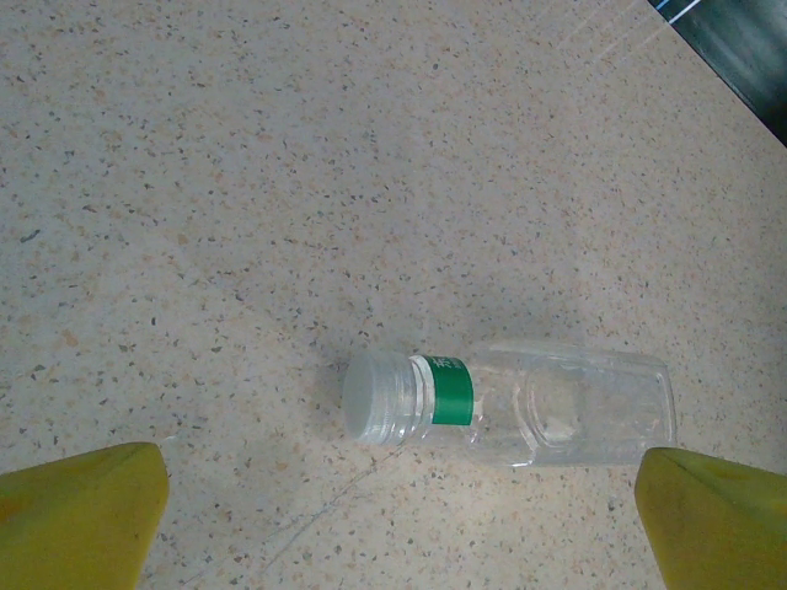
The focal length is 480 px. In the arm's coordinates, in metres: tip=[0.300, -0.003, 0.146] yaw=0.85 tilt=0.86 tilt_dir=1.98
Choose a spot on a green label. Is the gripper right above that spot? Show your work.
Green label: pixel (449, 371)
Spot straight below the gripper: (263, 449)
Gap right in the image ~ 0.068 m
Gap up in the image ~ 0.033 m
Image right, in the arm's axes = (cos(yaw), sin(yaw)) = (cos(0.85), sin(0.85)) = (0.660, 0.751)
Image up, in the arm's axes = (-sin(yaw), cos(yaw)) = (-0.751, 0.660)
Move = gap right * image right + gap up * image up = 0.068 * (0.660, 0.751) + 0.033 * (-0.751, 0.660) = (0.020, 0.073) m
New position = tip + move = (0.300, -0.003) + (0.020, 0.073) = (0.320, 0.070) m
Length of the move = sqrt(0.020**2 + 0.073**2) = 0.076 m
Lined up (within 0.02 m)? 0.076 >= 0.02, so no
